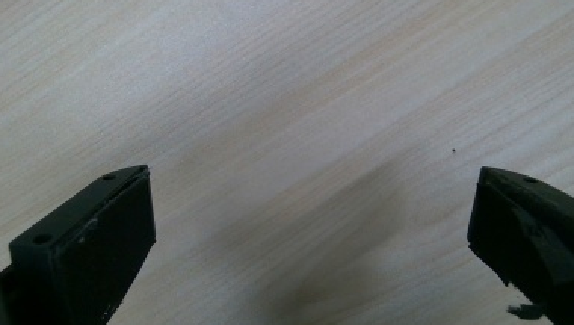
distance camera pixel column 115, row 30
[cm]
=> 12.0
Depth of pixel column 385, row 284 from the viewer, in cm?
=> 12.2
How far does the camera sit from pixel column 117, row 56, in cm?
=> 12.1
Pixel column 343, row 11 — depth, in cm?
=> 12.0
